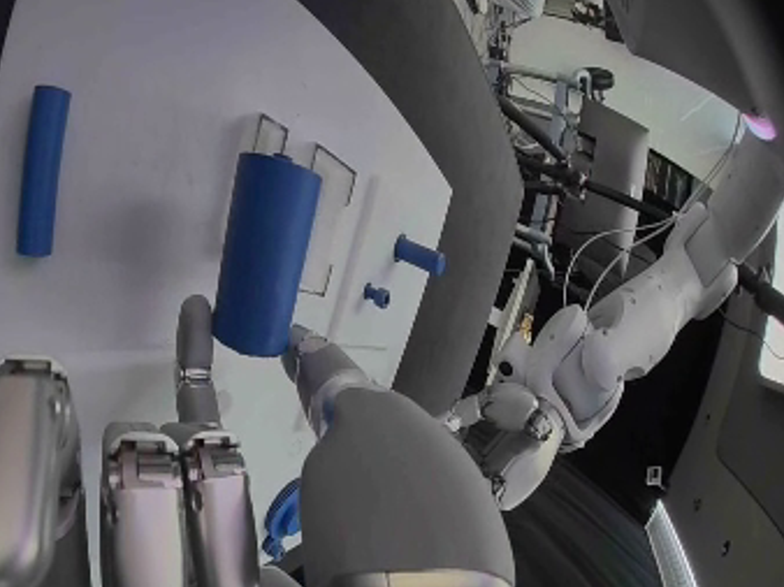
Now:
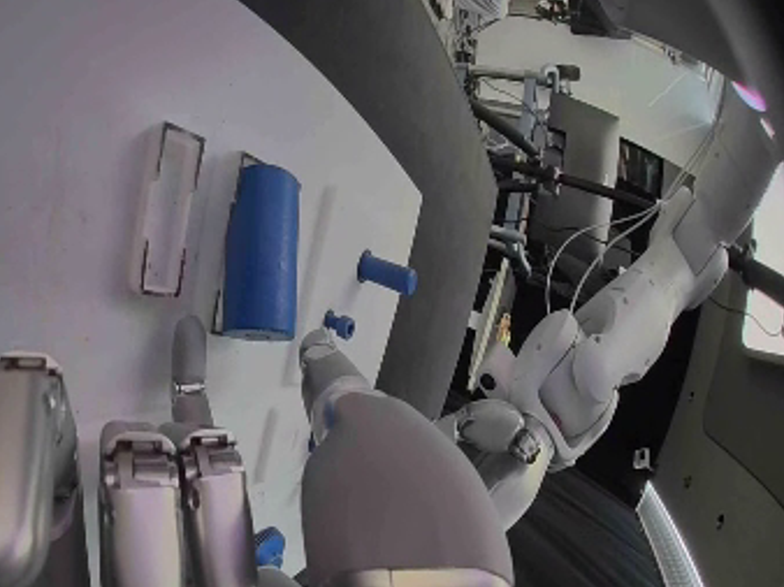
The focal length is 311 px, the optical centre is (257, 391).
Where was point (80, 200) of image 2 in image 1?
[188, 165]
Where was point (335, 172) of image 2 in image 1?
[380, 164]
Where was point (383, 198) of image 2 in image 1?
[418, 189]
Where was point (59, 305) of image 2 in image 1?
[165, 247]
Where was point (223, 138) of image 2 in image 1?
[297, 129]
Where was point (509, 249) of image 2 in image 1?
[533, 249]
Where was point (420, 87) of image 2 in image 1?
[455, 90]
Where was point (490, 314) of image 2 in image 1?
[513, 311]
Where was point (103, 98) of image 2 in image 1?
[210, 86]
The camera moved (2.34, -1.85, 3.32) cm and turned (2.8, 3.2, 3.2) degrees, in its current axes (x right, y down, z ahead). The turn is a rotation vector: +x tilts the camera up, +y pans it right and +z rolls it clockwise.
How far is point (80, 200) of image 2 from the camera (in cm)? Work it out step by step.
In image 1: (188, 165)
Lens distortion: too large to triangulate
Depth ≈ 9.9 cm
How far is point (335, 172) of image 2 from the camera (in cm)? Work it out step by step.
In image 1: (380, 164)
Lens distortion: too large to triangulate
Depth ≈ 18.0 cm
